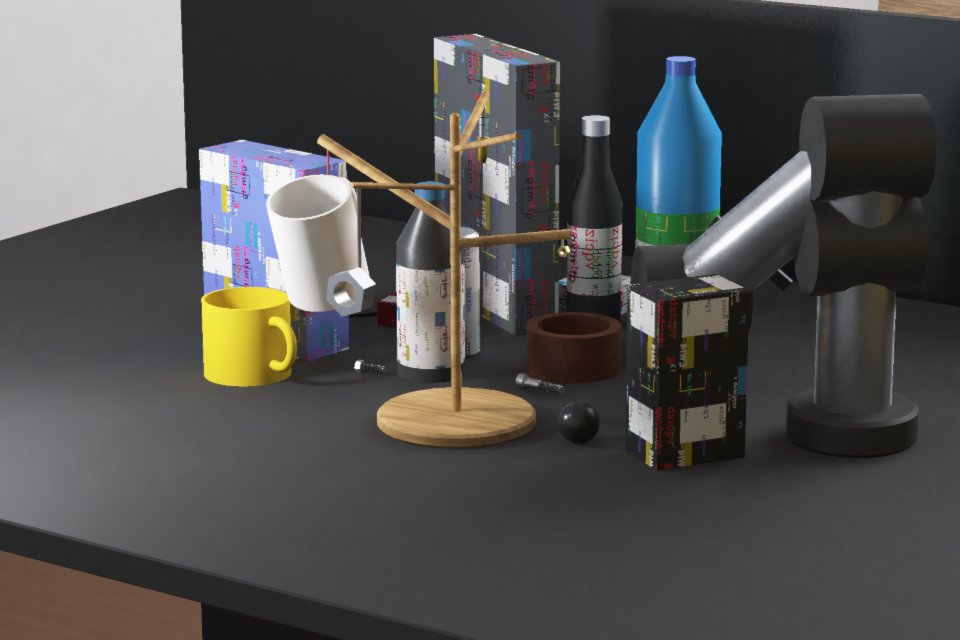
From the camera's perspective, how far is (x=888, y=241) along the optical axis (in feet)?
7.661

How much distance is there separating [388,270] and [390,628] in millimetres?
1077

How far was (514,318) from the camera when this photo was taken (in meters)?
2.767

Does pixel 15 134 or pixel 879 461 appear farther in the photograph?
pixel 15 134

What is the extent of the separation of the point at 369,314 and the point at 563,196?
0.425 metres

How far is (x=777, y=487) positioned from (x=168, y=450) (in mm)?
572

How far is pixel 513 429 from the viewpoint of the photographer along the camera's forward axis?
2422 mm

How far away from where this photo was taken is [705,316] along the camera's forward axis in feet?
7.614

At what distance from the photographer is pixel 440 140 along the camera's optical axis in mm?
2879

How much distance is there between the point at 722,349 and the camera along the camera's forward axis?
2337 mm

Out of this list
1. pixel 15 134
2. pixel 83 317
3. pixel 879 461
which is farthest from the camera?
pixel 15 134

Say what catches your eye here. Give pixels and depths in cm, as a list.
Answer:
- nut (341,295): 235.8 cm

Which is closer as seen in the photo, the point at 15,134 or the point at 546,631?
the point at 546,631

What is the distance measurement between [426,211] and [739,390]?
344mm

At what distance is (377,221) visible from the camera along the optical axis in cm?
327.9

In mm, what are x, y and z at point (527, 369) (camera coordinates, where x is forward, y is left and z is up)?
(2640, -49, -51)

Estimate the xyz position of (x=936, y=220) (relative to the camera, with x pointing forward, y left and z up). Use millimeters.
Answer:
(2903, -521, 113)

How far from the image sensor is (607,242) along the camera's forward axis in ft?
9.066
